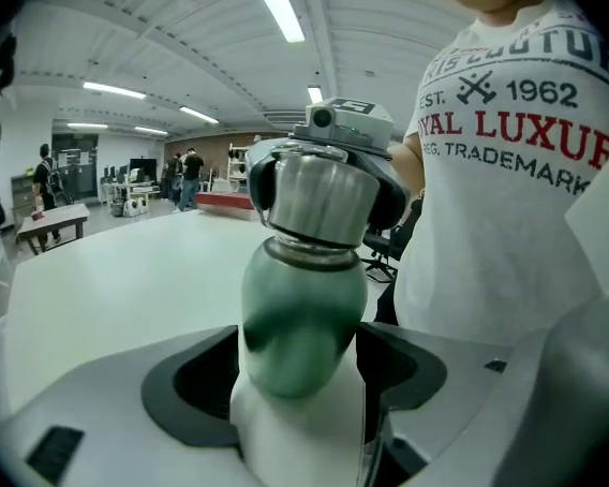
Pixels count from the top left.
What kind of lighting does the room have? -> Bright overhead ceiling lights
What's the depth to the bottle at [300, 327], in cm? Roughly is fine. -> ~8cm
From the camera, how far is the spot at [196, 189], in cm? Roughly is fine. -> ~346cm
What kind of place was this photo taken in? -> It looks like a large indoor workshop or lab with tables, computer monitors and several people.
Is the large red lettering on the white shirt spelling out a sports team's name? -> No, the visible red lettering appears to read "Royal Luxur", with the end cut off.
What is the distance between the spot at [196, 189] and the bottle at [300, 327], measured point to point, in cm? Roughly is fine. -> ~453cm
